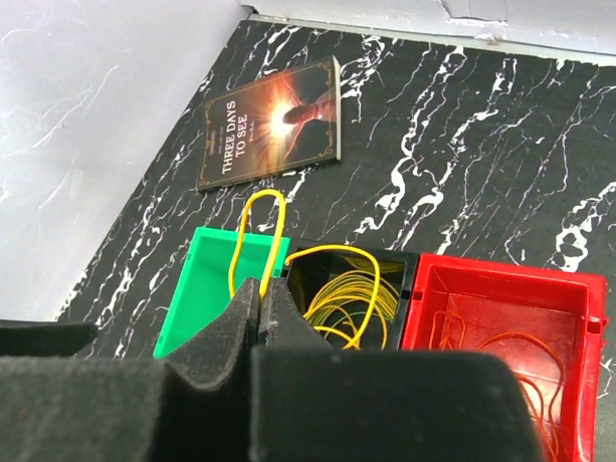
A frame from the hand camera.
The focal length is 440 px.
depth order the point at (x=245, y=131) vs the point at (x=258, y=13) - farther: The point at (x=258, y=13)
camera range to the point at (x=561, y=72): 43.5 cm
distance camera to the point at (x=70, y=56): 57.0 cm
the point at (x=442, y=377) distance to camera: 3.3 cm
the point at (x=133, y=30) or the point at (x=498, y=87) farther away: The point at (x=133, y=30)
